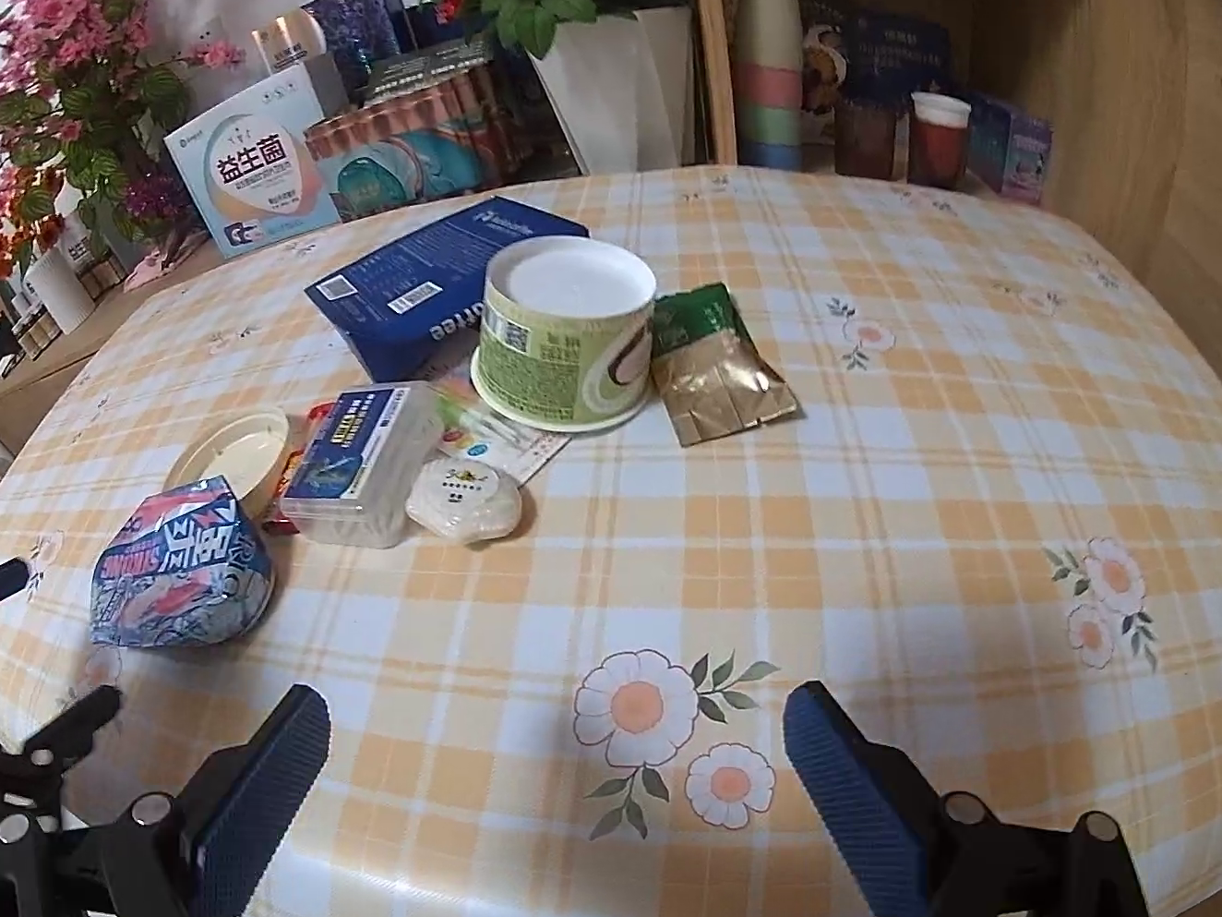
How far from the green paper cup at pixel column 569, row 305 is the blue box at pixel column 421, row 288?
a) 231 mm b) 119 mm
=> b) 119 mm
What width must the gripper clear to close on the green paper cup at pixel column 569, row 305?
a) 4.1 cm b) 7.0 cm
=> b) 7.0 cm
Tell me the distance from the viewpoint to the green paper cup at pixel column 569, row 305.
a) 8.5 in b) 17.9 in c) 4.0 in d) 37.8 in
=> a) 8.5 in
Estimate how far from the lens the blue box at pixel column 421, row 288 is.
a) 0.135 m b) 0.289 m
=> b) 0.289 m
